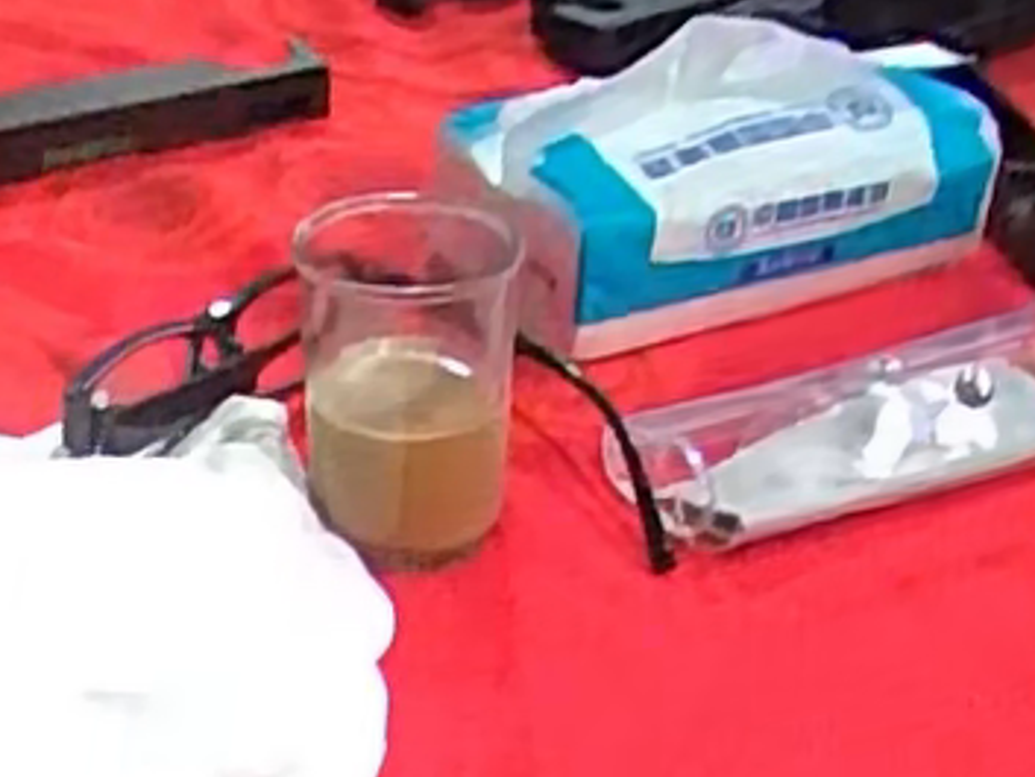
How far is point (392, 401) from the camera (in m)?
0.395
